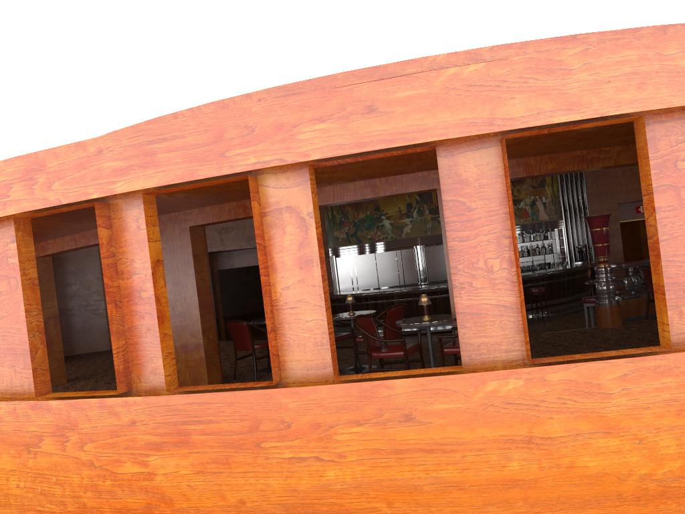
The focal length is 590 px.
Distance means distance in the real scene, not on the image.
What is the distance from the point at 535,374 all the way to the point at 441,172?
1.42 meters

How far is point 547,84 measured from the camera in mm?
3609

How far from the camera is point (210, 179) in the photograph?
4266 mm

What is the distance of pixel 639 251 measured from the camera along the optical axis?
18219 millimetres

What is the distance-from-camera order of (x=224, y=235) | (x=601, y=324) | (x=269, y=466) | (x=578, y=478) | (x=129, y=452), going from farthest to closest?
(x=224, y=235) → (x=601, y=324) → (x=129, y=452) → (x=269, y=466) → (x=578, y=478)

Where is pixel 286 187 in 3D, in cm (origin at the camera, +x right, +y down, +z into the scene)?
(-39, -54, 412)

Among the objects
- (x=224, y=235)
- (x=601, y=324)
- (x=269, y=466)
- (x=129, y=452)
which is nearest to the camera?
(x=269, y=466)

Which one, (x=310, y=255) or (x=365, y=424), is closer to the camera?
(x=365, y=424)

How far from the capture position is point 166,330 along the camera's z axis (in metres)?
4.34

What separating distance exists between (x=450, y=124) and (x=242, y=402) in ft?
7.49

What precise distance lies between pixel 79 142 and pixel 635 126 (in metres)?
3.82

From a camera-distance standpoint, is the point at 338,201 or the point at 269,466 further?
the point at 338,201

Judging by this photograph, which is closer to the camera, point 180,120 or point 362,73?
point 180,120

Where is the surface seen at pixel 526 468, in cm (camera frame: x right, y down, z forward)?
(114, 125, 366)

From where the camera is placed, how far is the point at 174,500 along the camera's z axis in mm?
4201

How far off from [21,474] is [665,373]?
4778 mm

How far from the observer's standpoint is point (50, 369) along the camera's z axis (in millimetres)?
9430

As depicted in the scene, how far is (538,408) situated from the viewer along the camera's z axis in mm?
3649

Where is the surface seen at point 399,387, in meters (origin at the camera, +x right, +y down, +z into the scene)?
(0.36, 0.78, 3.78)

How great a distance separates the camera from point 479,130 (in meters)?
3.66

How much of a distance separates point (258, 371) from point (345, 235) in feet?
25.7

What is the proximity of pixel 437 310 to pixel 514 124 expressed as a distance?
31.5 feet

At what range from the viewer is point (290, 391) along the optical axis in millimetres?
3932
